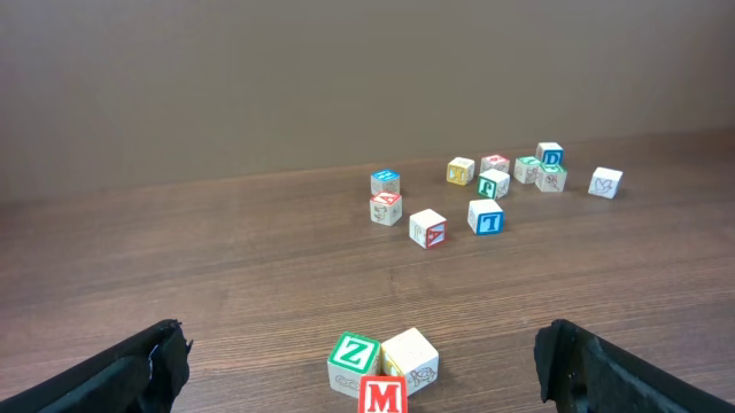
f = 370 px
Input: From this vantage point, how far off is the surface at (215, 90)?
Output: ~0.532 m
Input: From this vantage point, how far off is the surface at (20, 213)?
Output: ~0.528 m
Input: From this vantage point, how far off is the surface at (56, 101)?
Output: ~0.506 m
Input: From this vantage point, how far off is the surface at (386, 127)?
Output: ~0.603 m
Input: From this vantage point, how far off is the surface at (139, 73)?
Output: ~0.506 m
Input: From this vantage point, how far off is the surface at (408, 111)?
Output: ~0.596 m
